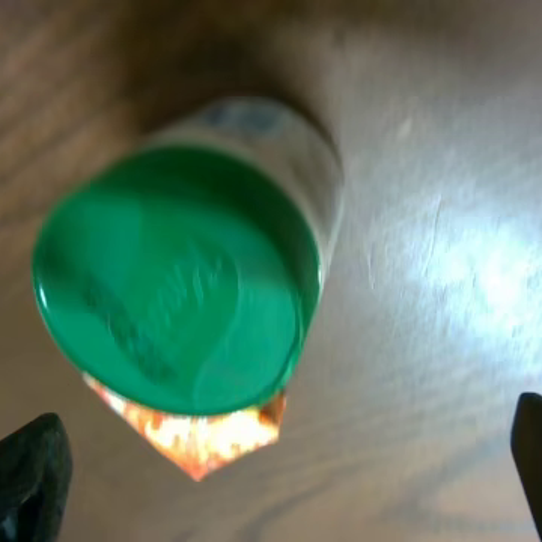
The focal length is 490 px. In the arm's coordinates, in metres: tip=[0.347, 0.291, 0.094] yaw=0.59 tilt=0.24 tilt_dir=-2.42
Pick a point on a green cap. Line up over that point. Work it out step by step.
Green cap: at (178, 261)
Where the gripper would land: (345, 242)
Offset right in the picture: about -0.026 m
Offset up in the picture: about 0.029 m (measured parallel to the ground, though from here the point appears below the landing spot)
Picture right, in the arm's axes = (cos(yaw), sin(yaw)) = (cos(0.59), sin(0.59)) = (0.831, 0.556)
Picture up, in the arm's axes = (-sin(yaw), cos(yaw)) = (-0.556, 0.831)
Move = offset right * picture right + offset up * picture up = -0.026 * (0.831, 0.556) + 0.029 * (-0.556, 0.831) = (-0.038, 0.010) m
Target = tip + move = (0.347, 0.291) + (-0.038, 0.010) = (0.309, 0.301) m
Distance to move = sqrt((-0.038)^2 + 0.010^2) = 0.039 m
Lined up before the move (within 0.02 m)? 0.039 >= 0.02, so no
